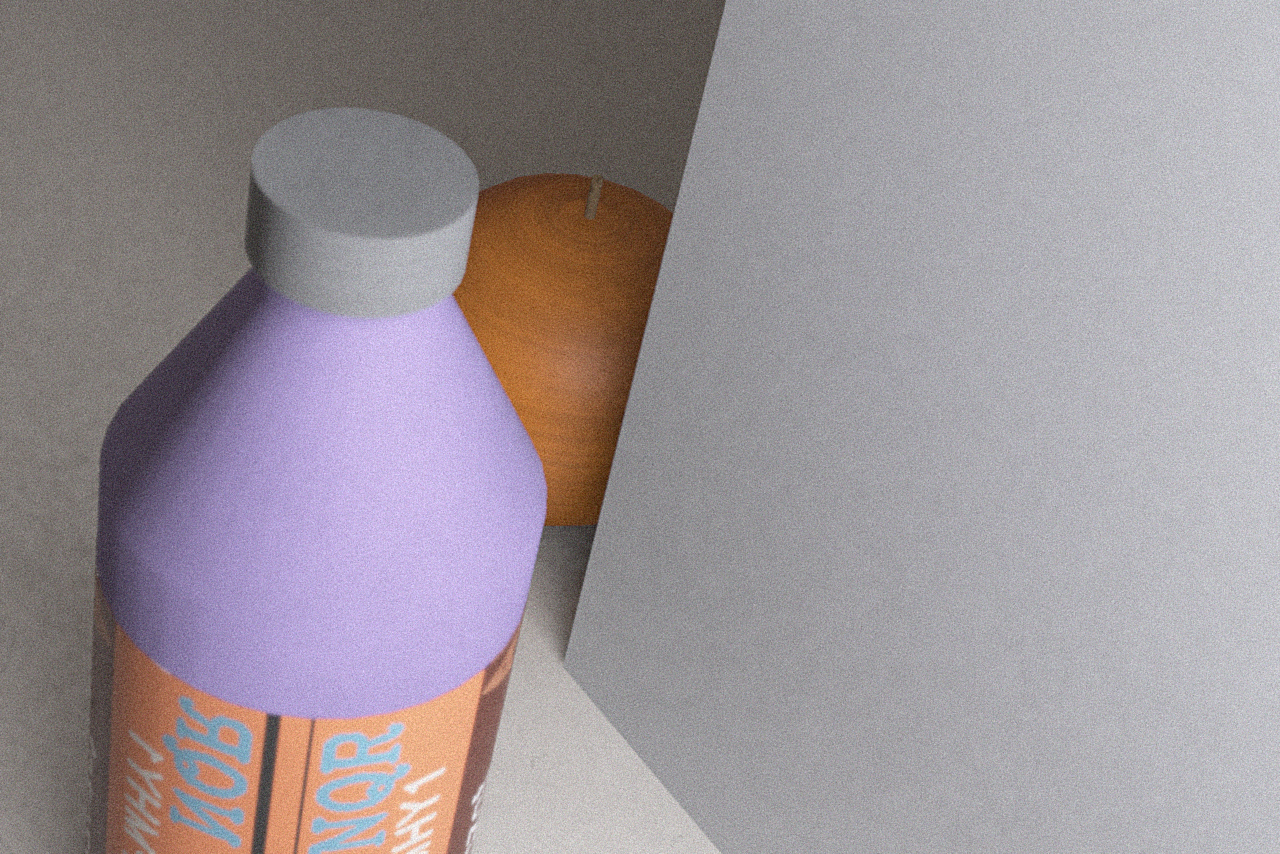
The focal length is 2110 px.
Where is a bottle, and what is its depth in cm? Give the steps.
Position in the image: (315, 527)
Edges: (99, 476), (546, 492)
Size in pixels = √((546 - 99)² + (492 - 476)²) = 447 px
True size ≈ 6.5 cm
Distance = focal length · true size / size in pixels = 2110 · 6.5 / 447 = 30.7 cm
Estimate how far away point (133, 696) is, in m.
0.31
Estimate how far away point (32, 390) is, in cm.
49.7
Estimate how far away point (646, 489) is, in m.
0.42
